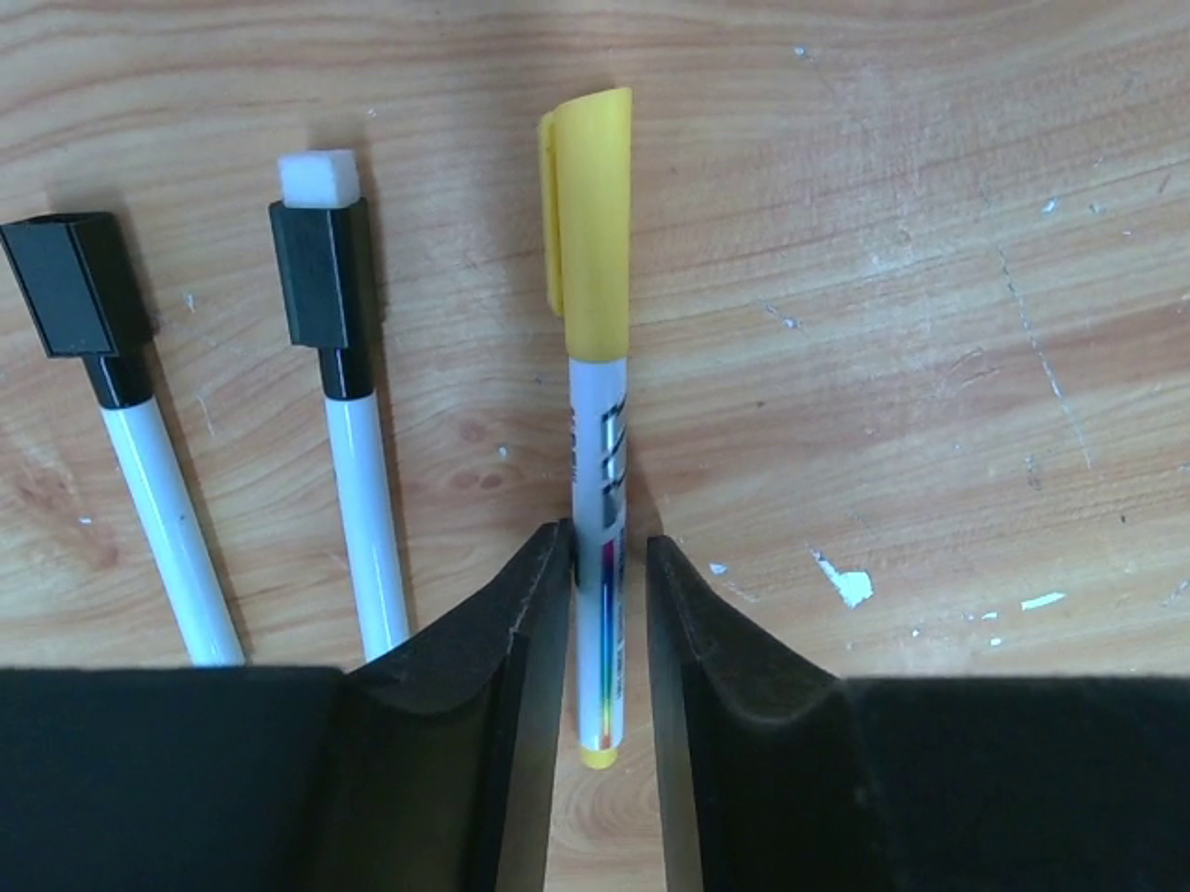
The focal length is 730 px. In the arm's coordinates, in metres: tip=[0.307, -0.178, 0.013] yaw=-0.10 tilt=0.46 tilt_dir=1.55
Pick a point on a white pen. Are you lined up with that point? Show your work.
White pen: pixel (67, 259)
Spot straight below the gripper: (602, 542)
Offset right in the image ≈ -0.086 m
Offset up in the image ≈ 0.058 m
Image right, in the arm's axes = (cos(yaw), sin(yaw)) = (cos(-0.10), sin(-0.10)) = (0.995, -0.100)
Image up, in the arm's axes = (-sin(yaw), cos(yaw)) = (0.100, 0.995)
Move = offset right × image right + offset up × image up = -0.086 × (0.995, -0.100) + 0.058 × (0.100, 0.995) = (-0.080, 0.066) m
Goal = tip + move = (0.307, -0.178) + (-0.080, 0.066) = (0.227, -0.112) m
Distance to move = √((-0.080)² + 0.066²) = 0.104 m
Lined up (within 0.02 m)? 0.104 ≥ 0.02, so no
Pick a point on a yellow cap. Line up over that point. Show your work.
Yellow cap: pixel (584, 138)
Spot straight below the gripper: (602, 542)
Offset right in the image ≈ -0.004 m
Offset up in the image ≈ 0.077 m
Image right, in the arm's axes = (cos(yaw), sin(yaw)) = (cos(-0.10), sin(-0.10)) = (0.995, -0.100)
Image up, in the arm's axes = (-sin(yaw), cos(yaw)) = (0.100, 0.995)
Move = offset right × image right + offset up × image up = -0.004 × (0.995, -0.100) + 0.077 × (0.100, 0.995) = (0.004, 0.077) m
Goal = tip + move = (0.307, -0.178) + (0.004, 0.077) = (0.311, -0.101) m
Distance to move = √(0.004² + 0.077²) = 0.077 m
Lined up before moving (within 0.02 m)? 0.077 ≥ 0.02, so no
